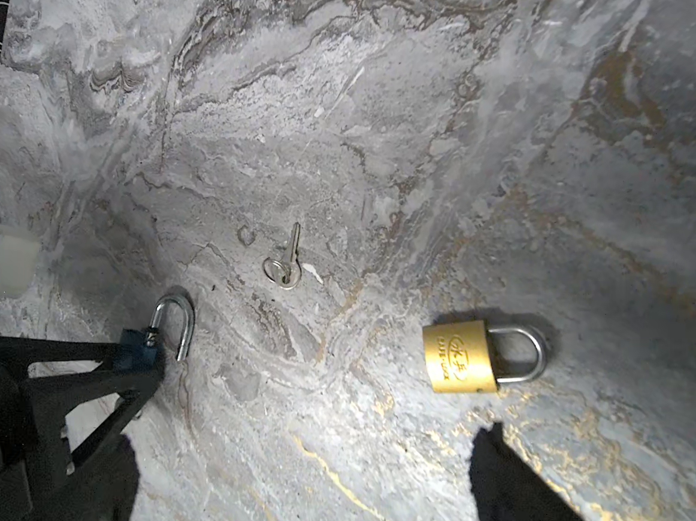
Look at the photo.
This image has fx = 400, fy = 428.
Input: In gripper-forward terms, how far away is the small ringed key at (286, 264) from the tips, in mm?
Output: Approx. 121 millimetres.
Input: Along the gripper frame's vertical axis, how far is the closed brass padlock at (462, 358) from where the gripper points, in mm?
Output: You'd move 22 millimetres down.
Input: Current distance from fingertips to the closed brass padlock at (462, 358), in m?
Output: It's 0.084 metres.
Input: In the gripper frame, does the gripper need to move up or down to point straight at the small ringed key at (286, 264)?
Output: It's down in the gripper's frame.
